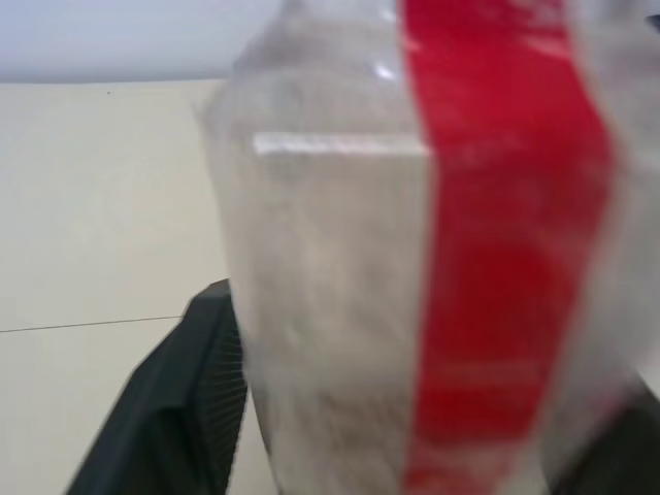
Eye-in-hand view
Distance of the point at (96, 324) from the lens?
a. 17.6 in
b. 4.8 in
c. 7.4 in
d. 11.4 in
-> c. 7.4 in
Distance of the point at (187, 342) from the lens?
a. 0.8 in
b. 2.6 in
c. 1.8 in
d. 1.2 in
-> b. 2.6 in
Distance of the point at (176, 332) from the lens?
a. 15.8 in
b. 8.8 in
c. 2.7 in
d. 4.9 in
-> c. 2.7 in
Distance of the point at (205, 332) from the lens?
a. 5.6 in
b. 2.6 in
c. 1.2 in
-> b. 2.6 in
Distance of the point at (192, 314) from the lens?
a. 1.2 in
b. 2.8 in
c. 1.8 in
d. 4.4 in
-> b. 2.8 in
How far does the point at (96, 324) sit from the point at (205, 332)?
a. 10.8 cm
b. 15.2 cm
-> b. 15.2 cm
